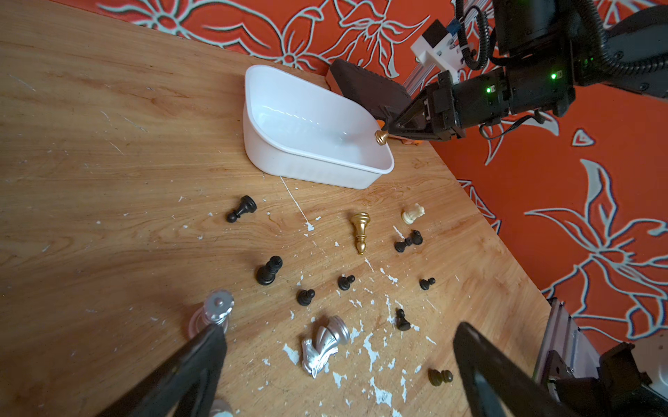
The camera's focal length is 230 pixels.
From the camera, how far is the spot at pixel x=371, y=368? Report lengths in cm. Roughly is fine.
About 26 cm from the camera.
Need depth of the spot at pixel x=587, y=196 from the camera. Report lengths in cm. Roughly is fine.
56 cm, roughly.
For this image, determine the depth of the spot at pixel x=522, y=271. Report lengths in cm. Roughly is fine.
That's 59 cm.
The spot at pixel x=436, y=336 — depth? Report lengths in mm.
Its depth is about 330 mm.
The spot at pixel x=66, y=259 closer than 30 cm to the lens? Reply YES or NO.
YES
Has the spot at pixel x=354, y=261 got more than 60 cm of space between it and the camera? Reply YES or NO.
NO
